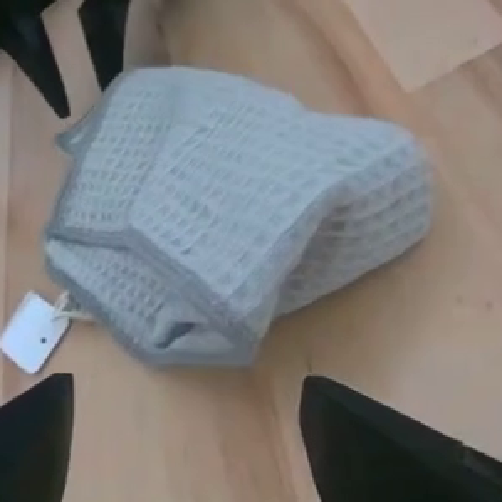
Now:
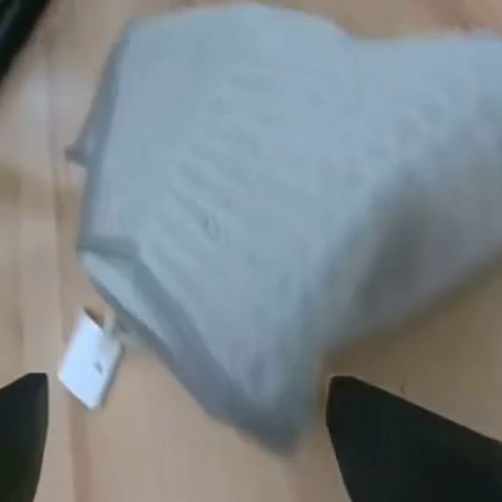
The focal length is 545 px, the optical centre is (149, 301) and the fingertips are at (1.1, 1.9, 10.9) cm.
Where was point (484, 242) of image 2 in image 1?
[377, 260]
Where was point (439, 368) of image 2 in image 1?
[330, 344]
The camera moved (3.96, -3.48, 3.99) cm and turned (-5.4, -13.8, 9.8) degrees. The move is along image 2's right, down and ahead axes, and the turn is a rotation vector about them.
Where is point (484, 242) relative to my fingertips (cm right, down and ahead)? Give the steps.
In image 1: (377, 260)
Lens distortion: small
Without the rotation = (377, 260) rotated by (5.4, 13.8, -9.8) degrees = (540, 141)
Shift in y = 141 − 242 = -101 px
Pixels from centre = 141 − 301 = -160 px
Depth = (focal length × move down − pixels from centre × move ahead) ÷ shift = (545 × (-3.48) − (-160) × 3.99) ÷ (-101) = (-1896.6 − (-638.4)) ÷ (-101) = -1258.2 ÷ (-101) = 12.5 cm
Right of the camera = (x − centre x) × depth ÷ focal length = (484 − 149) × 12.5 ÷ 545 = 7.7 cm
Down from the camera = (y − centre y) × depth ÷ focal length = (242 − 301) × 12.5 ÷ 545 = -1.4 cm
Offset = (right, down, depth) − fingertips = (7.7, -1.4, 12.5) − (1.1, 1.9, 10.9) = (6.6, -3.3, 1.6) cm
Would the fingertips close on that exact spot? no
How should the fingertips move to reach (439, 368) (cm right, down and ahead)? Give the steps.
In image 1: (330, 344)
Lens distortion: small
Without the rotation = (330, 344) rotated by (5.4, 13.8, -9.8) degrees = (492, 247)
Shift in y = 247 − 368 = -121 px
Pixels from centre = 247 − 301 = -54 px
Depth = (focal length × move down − pixels from centre × move ahead) ÷ shift = (545 × (-3.48) − (-54) × 3.99) ÷ (-121) = (-1896.6 − (-215.46)) ÷ (-121) = -1681.14 ÷ (-121) = 13.9 cm
Right of the camera = (x − centre x) × depth ÷ focal length = (439 − 149) × 13.9 ÷ 545 = 7.4 cm
Down from the camera = (y − centre y) × depth ÷ focal length = (368 − 301) × 13.9 ÷ 545 = 1.7 cm
Offset = (right, down, depth) − fingertips = (7.4, 1.7, 13.9) − (1.1, 1.9, 10.9) = (6.3, -0.2, 3.0) cm
Would the fingertips close on that exact spot? no
